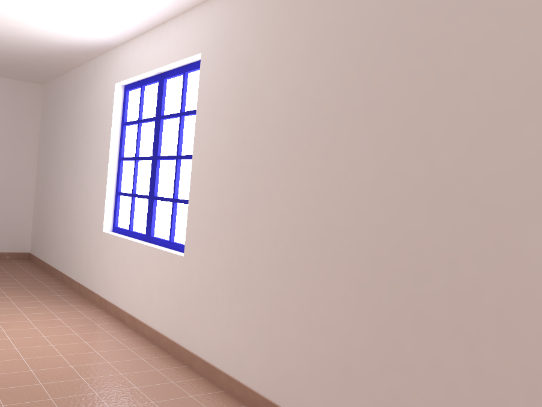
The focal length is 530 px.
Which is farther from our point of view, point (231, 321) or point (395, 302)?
point (231, 321)

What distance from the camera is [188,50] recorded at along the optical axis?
3.88 meters

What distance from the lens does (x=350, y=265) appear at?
2.43 meters

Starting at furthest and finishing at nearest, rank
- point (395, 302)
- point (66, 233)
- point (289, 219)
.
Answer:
point (66, 233)
point (289, 219)
point (395, 302)

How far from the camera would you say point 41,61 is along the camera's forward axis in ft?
19.7

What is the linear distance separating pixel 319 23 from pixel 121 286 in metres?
2.98

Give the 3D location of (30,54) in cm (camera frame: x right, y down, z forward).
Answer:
(-260, -161, 572)

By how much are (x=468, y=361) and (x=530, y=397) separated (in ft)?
0.77

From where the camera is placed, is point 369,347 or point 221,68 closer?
point 369,347

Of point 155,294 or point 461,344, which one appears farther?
point 155,294

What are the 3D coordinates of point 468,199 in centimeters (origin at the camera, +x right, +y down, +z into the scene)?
(72, -2, 197)

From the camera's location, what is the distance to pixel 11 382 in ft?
9.78

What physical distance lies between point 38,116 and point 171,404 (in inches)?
230

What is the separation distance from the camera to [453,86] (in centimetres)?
205

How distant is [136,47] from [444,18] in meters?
3.28

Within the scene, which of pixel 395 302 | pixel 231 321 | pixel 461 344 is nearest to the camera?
pixel 461 344

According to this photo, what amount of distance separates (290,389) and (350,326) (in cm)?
56

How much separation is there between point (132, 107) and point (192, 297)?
7.92 feet

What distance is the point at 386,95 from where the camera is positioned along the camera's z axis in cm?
232

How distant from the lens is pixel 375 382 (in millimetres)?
2262

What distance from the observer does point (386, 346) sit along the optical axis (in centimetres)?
223

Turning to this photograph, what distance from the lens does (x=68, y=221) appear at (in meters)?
6.07

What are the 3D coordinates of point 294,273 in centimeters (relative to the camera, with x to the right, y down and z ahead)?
(12, 36, 274)
